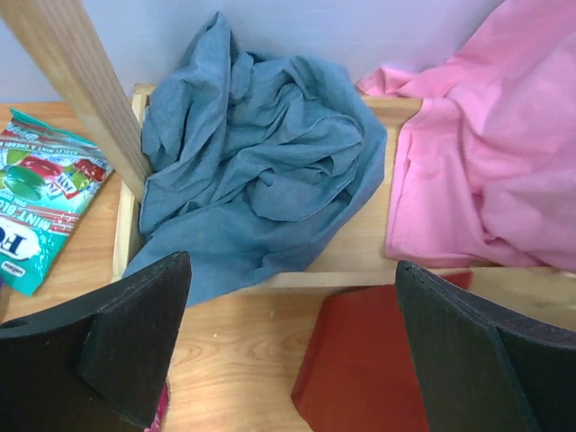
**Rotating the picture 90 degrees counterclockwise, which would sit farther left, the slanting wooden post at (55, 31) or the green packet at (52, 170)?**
The slanting wooden post.

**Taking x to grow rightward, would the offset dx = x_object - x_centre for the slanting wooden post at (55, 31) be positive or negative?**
Negative.

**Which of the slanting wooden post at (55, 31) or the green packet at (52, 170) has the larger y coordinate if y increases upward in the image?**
The slanting wooden post.

